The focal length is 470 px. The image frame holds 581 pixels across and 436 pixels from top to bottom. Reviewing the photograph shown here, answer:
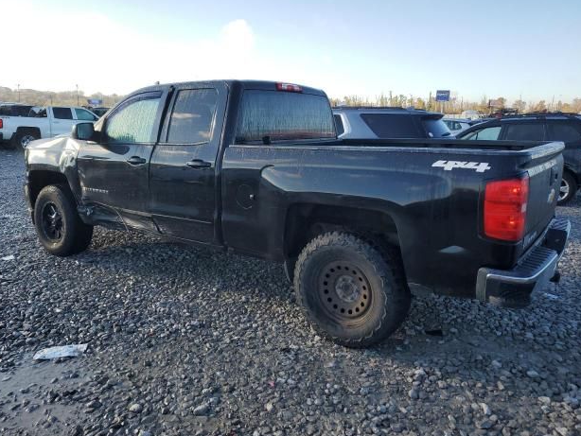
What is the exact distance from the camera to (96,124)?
5088mm

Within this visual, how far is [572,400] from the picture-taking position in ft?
9.28

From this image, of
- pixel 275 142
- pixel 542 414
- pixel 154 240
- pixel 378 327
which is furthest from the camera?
pixel 154 240

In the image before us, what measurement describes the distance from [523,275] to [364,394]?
120cm

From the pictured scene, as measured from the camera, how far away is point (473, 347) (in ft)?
11.5

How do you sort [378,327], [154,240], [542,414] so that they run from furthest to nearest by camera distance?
[154,240]
[378,327]
[542,414]

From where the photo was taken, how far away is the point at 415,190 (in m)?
2.98

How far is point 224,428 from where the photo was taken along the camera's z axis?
8.49ft

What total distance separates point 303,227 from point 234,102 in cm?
123

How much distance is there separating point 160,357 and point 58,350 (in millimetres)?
772

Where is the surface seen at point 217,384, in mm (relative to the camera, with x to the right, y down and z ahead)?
(-469, 1064, 3001)

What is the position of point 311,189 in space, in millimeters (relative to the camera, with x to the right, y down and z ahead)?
(153, -205, 3380)

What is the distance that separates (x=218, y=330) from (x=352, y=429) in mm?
1501

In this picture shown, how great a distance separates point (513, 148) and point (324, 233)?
1.98 metres

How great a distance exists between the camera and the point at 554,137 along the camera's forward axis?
28.8ft

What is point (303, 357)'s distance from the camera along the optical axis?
132 inches

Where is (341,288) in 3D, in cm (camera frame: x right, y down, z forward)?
(38, 53, 350)

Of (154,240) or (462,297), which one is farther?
(154,240)

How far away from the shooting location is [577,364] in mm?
3242

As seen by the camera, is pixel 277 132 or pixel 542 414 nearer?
pixel 542 414

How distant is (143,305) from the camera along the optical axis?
13.8 ft

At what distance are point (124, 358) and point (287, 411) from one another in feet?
4.23

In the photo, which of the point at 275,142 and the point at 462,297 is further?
the point at 275,142
